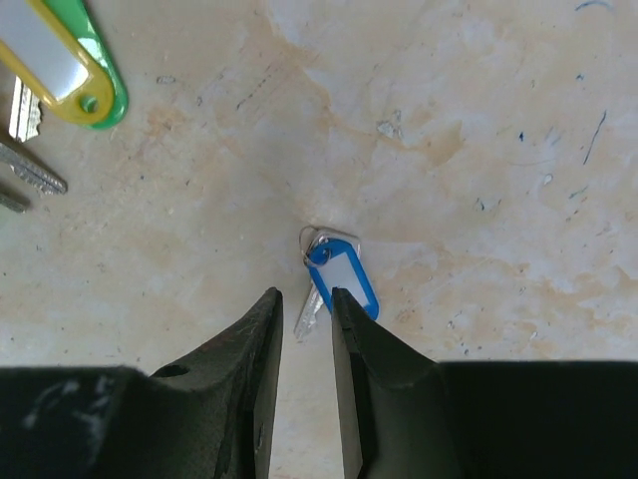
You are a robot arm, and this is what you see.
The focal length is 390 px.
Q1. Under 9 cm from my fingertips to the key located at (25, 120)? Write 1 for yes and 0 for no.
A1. 0

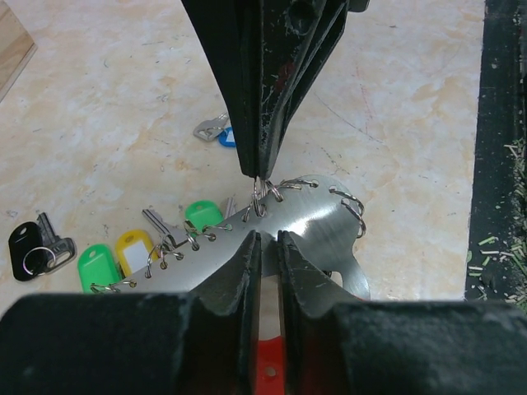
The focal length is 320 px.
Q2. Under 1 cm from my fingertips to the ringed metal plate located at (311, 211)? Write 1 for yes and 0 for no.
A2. 0

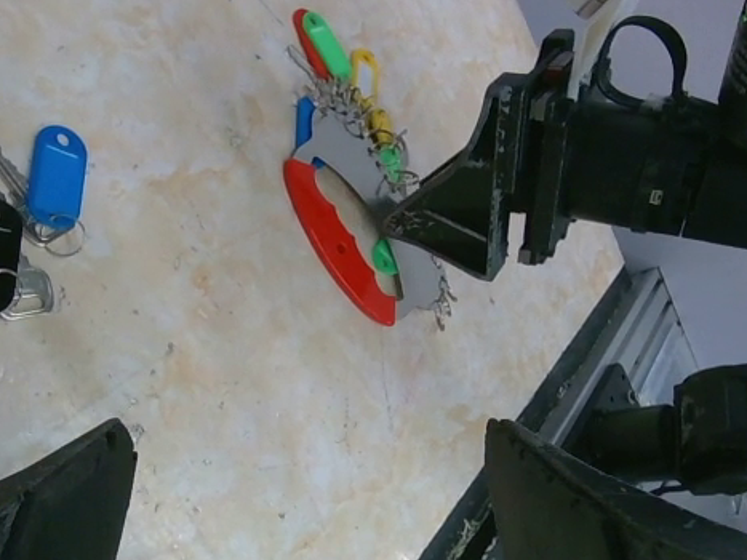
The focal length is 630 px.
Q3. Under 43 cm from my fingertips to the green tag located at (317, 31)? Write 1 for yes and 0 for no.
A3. 1

